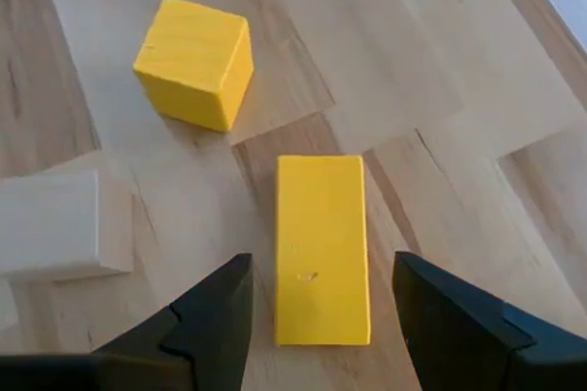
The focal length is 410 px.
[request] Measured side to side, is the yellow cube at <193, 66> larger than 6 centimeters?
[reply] No.
